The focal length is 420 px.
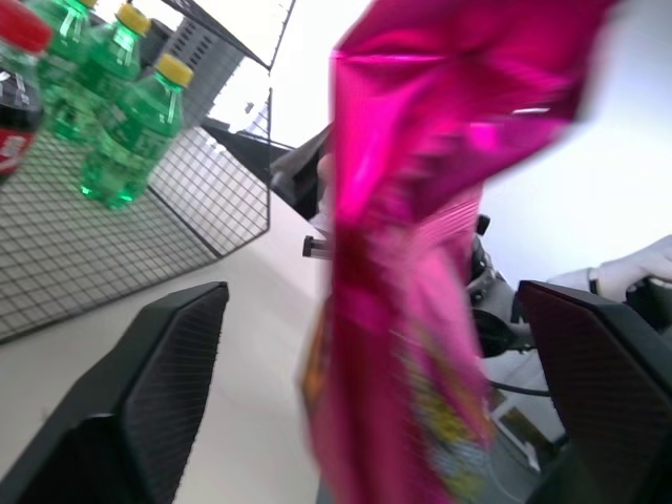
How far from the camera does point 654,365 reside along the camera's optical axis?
63 millimetres

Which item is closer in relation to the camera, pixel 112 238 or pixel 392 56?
pixel 392 56

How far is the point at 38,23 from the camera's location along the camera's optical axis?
0.769ft

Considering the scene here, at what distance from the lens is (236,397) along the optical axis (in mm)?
337

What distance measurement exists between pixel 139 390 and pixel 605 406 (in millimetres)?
76

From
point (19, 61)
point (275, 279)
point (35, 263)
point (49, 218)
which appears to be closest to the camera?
point (19, 61)

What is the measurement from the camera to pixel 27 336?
10.02 inches

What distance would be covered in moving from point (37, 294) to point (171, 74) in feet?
0.70

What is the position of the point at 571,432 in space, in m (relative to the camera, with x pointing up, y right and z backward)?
(-0.035, 0.046, -0.080)

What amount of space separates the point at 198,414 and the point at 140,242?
367 millimetres

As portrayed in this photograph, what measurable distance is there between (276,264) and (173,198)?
158 mm

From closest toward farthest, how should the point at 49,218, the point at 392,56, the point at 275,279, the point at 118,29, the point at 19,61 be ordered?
the point at 392,56, the point at 19,61, the point at 49,218, the point at 118,29, the point at 275,279

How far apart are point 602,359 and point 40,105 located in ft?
1.02

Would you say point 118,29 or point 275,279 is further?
point 275,279

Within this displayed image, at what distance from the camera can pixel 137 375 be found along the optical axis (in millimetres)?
61

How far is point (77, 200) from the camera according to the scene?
38.9cm

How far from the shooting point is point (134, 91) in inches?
14.41

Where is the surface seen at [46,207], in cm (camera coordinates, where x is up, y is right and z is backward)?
(4.1, -25.1, -35.4)

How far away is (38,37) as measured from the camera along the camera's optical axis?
0.23 m

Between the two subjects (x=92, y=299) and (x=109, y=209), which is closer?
(x=92, y=299)

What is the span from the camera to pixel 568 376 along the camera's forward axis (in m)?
0.08

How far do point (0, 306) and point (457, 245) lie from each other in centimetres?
28.0

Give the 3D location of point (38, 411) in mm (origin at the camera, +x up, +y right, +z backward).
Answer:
(-87, -165, -226)
